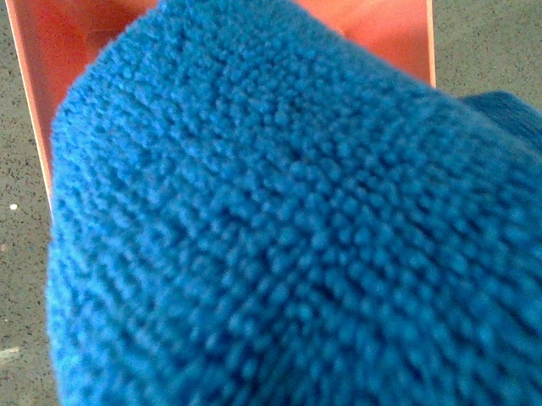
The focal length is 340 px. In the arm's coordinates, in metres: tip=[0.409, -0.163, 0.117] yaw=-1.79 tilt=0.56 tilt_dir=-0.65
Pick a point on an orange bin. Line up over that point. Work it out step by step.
Orange bin: pixel (52, 58)
Going straight down, the gripper lands at: (221, 227)
Error right in the picture ~ -0.107 m
Error up in the picture ~ 0.105 m
Picture right, in the arm's axes = (cos(yaw), sin(yaw)) = (cos(-1.79), sin(-1.79)) = (-0.217, -0.976)
Picture up, in the arm's axes = (-sin(yaw), cos(yaw)) = (0.976, -0.217)
Move = error right * picture right + error up * picture up = -0.107 * (-0.217, -0.976) + 0.105 * (0.976, -0.217) = (0.126, 0.082) m
Goal = tip + move = (0.409, -0.163) + (0.126, 0.082) = (0.535, -0.081) m
Length of the move = sqrt(0.126**2 + 0.082**2) = 0.150 m
Lined up before moving (within 0.02 m)? 0.150 >= 0.02, so no
